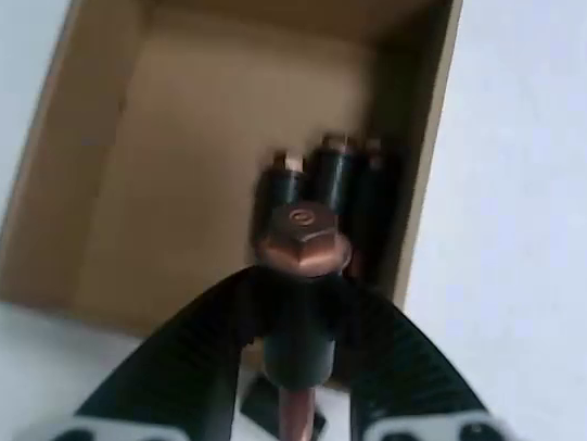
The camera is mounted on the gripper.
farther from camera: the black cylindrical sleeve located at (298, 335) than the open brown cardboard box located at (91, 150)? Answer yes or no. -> no
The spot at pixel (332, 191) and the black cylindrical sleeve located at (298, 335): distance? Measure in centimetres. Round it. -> 10 centimetres
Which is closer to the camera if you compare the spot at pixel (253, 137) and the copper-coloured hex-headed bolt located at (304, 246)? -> the copper-coloured hex-headed bolt located at (304, 246)
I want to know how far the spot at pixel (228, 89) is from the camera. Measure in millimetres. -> 262 millimetres
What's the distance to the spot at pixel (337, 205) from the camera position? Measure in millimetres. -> 222 millimetres
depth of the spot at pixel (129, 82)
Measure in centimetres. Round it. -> 27 centimetres
